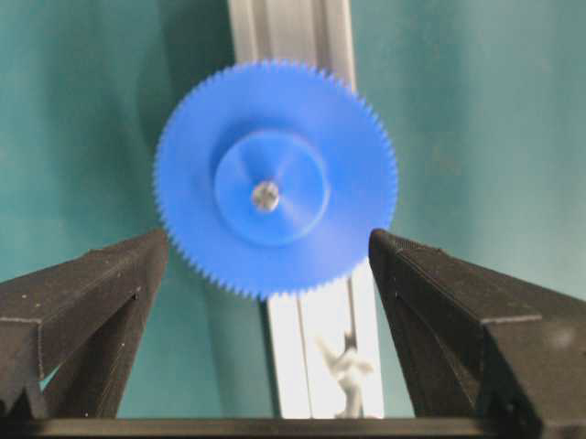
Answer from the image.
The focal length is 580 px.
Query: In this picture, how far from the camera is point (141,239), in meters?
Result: 0.148 meters
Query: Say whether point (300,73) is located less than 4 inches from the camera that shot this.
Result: no
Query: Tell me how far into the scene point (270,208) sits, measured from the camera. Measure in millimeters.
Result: 209 millimeters
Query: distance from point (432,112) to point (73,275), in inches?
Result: 7.9 inches
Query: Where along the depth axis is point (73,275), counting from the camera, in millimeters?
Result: 118 millimeters
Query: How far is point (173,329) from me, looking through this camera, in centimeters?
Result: 30.3 centimeters
